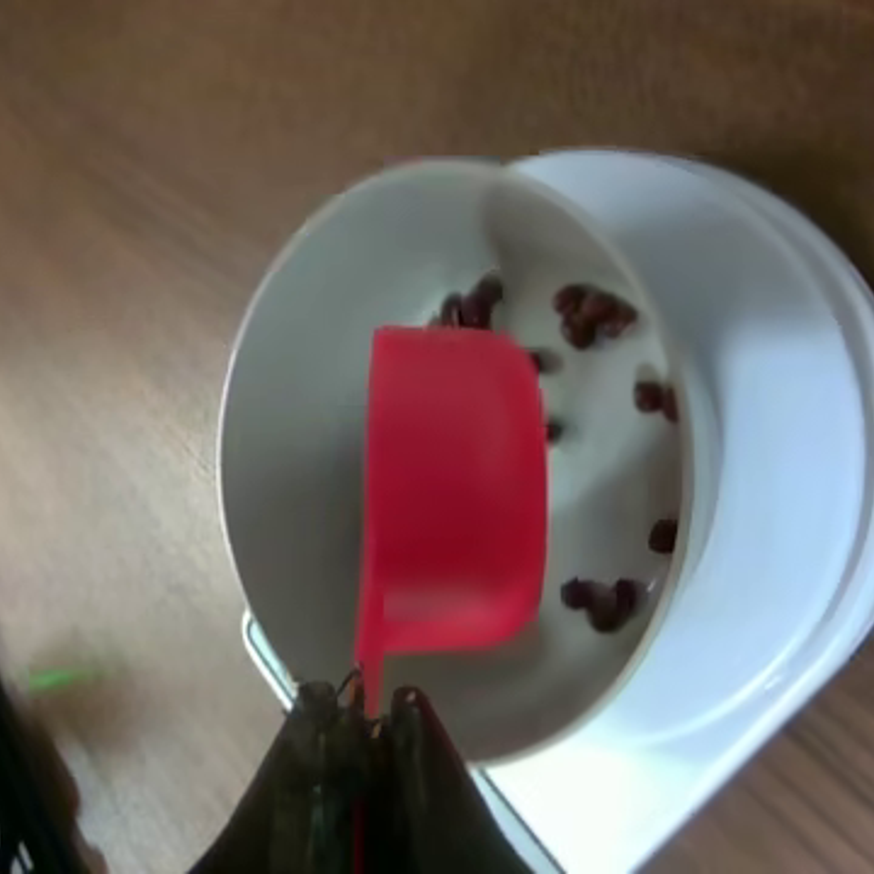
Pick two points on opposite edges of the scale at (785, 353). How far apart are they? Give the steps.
Real span ≈ 14.7 cm
Edge pixels: (685, 818), (724, 173)
Span in the image = sqrt((724 - 685)^2 + (818 - 173)^2) = 646 px
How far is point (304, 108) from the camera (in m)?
0.31
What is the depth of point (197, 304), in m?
0.35
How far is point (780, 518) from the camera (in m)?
0.15
